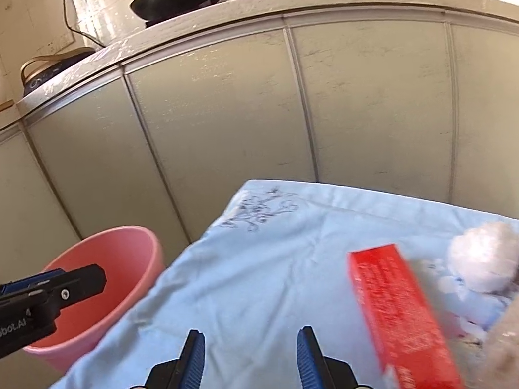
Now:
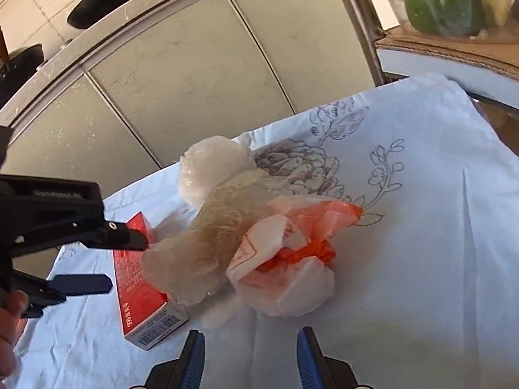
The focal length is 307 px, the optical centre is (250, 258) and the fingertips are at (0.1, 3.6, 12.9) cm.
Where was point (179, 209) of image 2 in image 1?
[422, 259]
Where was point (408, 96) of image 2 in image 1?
out of view
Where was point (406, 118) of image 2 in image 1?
out of view
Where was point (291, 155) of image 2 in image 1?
out of view
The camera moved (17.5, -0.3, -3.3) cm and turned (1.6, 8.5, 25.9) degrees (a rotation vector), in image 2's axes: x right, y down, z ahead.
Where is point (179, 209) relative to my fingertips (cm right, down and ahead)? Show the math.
In image 1: (422, 259)
Lens distortion: too large to triangulate
Depth by eye: about 29.6 cm
Right of the camera: about -7.0 cm
Down from the camera: about -4.9 cm
From the fingertips = (right, down, depth) - fingertips = (-7.0, -4.9, 29.6) - (0.1, 3.6, 12.9) = (-7.1, -8.5, 16.7) cm
Would the fingertips close on that exact spot? no
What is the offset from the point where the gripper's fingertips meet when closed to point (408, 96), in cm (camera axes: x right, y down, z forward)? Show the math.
In image 1: out of view, so can't triangulate
Depth by eye: about 21.2 cm
Right of the camera: about 13.8 cm
Down from the camera: about -14.1 cm
From the fingertips = (right, down, depth) - fingertips = (13.8, -14.1, 21.2) - (0.1, 3.6, 12.9) = (13.7, -17.7, 8.3) cm
Would the fingertips close on that exact spot? no
